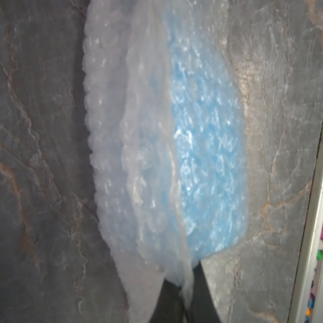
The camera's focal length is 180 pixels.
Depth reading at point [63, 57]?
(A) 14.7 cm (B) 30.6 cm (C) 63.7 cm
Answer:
A
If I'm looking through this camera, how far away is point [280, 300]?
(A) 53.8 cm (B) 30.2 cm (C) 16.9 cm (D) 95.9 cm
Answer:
C
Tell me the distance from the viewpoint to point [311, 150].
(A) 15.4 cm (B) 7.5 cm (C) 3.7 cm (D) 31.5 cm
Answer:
A
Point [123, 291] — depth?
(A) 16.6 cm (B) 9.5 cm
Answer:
A
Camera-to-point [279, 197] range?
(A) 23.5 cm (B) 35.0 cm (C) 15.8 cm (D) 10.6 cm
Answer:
C
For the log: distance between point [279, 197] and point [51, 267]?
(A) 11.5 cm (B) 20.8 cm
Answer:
B
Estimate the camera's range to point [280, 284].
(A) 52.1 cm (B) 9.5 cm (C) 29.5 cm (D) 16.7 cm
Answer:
D
